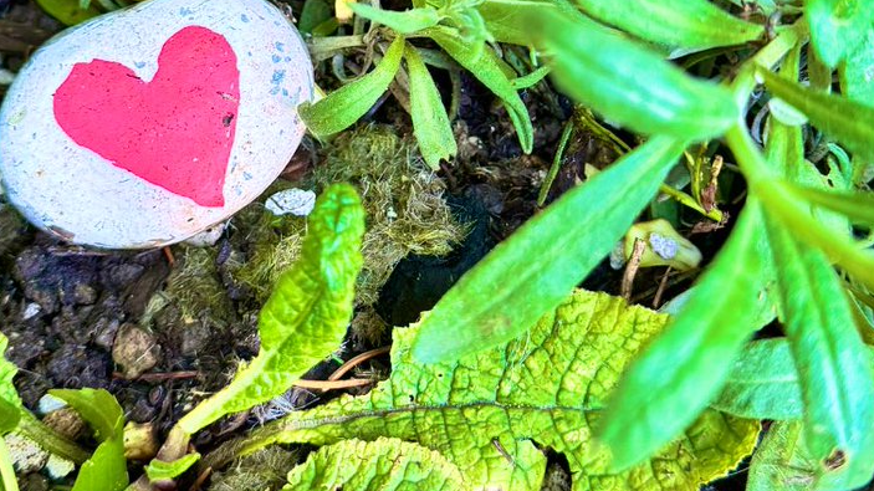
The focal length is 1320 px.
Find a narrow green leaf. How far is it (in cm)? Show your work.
Position in the image: (827, 361)
Opposite edges: (780, 224), (857, 486)
Apparent size = √((857 - 780)² + (486 - 224)²) = 273 px
True size ≈ 3.7 cm
Distance from the camera = focal length × true size / apparent size = 1320 × 3.7 / 273 = 17.9 cm
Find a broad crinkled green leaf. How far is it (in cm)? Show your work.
Position in the image: (533, 415)
Opposite edges: (291, 415), (752, 443)
Apparent size = √((752 - 291)² + (443 - 415)²) = 462 px
True size ≈ 8.5 cm
Distance from the camera = focal length × true size / apparent size = 1320 × 8.5 / 462 = 24.3 cm
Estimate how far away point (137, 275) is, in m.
0.256
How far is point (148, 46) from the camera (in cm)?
23.6
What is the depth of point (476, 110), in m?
0.264
